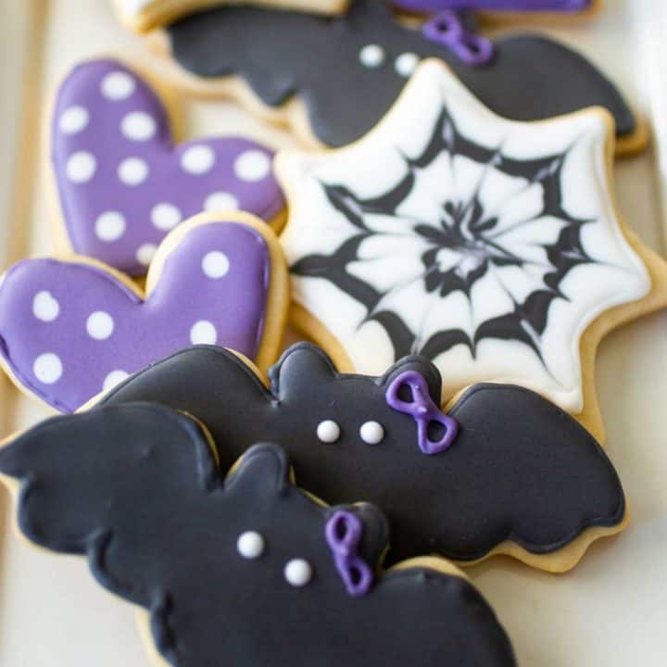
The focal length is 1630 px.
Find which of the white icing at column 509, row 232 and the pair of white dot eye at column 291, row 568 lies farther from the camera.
the white icing
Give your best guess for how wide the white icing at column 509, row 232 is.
about 3.3 in
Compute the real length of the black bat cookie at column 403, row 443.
about 3.9 in
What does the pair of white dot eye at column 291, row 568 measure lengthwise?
about 0.6 in
